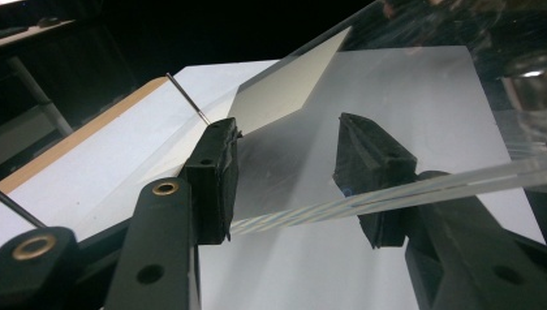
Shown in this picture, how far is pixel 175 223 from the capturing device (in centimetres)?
6.2

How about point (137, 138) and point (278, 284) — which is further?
point (137, 138)

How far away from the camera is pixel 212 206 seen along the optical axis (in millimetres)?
80

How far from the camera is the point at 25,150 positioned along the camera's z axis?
5.017 ft

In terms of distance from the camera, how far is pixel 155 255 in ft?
0.176

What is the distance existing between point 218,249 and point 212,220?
0.462ft

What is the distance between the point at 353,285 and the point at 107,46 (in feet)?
8.476

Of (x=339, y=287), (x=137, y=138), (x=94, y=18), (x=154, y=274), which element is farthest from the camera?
(x=94, y=18)

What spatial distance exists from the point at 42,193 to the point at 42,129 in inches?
65.31

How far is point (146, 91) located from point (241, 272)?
0.514m

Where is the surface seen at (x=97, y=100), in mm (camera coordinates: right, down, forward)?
(-1352, -414, 2147)

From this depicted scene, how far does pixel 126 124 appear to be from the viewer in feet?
1.414

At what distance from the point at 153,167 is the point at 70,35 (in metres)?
1.201

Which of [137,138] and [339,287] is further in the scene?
[137,138]

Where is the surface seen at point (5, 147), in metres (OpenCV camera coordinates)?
(-1.379, -0.037, 1.441)

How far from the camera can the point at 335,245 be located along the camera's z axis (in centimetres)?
19.5

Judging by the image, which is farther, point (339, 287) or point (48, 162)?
point (48, 162)

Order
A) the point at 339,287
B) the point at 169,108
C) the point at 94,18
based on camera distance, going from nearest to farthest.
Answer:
the point at 339,287 → the point at 169,108 → the point at 94,18

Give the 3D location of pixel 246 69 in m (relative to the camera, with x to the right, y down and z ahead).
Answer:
(-0.050, -0.159, 0.525)

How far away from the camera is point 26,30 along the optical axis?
1.281 m

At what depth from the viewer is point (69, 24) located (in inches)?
45.15

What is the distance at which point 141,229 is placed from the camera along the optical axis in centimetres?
6.1

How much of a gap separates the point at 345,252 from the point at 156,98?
429 millimetres
